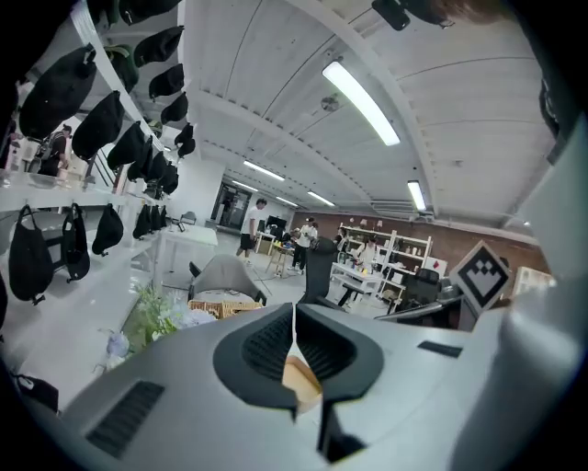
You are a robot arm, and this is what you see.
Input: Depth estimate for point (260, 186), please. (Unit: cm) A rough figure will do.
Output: 523 cm
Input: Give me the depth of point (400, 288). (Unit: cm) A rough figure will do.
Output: 305 cm
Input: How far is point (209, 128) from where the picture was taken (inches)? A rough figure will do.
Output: 100 in
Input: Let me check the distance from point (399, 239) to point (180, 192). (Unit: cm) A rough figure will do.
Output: 716 cm
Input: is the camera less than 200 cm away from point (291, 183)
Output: No
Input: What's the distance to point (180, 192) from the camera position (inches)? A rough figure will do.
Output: 156 in
